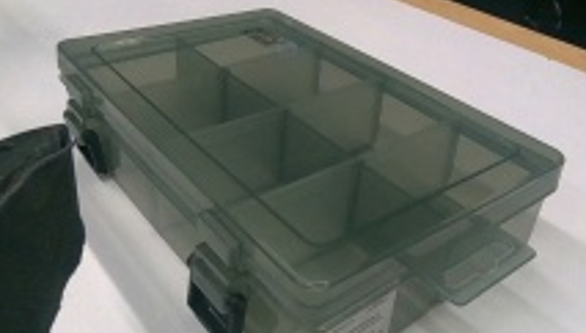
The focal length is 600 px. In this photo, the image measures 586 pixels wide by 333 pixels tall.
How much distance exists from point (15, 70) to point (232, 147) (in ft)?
0.64

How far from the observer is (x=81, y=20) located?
442 mm

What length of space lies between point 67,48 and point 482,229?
20.8 centimetres

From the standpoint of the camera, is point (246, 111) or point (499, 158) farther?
point (246, 111)

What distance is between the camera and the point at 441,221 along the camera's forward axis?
0.20m

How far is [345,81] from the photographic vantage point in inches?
12.73

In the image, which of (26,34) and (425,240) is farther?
(26,34)

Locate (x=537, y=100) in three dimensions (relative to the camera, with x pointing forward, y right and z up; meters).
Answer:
(0.383, 0.157, 0.043)

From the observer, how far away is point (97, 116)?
0.26 meters

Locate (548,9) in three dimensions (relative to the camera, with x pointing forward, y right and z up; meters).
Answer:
(1.696, 0.741, 0.454)

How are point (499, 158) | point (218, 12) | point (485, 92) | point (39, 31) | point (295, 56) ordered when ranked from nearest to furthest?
point (499, 158), point (295, 56), point (485, 92), point (39, 31), point (218, 12)

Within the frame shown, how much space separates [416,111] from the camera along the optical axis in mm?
289

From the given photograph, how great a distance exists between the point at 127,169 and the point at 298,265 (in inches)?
4.45

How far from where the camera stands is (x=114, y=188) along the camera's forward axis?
0.908 ft

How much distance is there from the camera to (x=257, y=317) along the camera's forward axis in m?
0.20

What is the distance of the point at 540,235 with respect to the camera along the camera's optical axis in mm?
272

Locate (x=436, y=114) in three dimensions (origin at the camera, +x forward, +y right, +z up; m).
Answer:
(0.280, 0.067, 0.025)

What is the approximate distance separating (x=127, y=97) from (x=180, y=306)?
8.9cm

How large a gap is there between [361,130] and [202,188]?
0.412 ft

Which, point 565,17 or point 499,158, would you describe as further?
point 565,17

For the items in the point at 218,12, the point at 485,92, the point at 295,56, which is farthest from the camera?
the point at 218,12

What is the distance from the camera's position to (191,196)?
20.7 centimetres

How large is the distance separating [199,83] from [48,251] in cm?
21.8
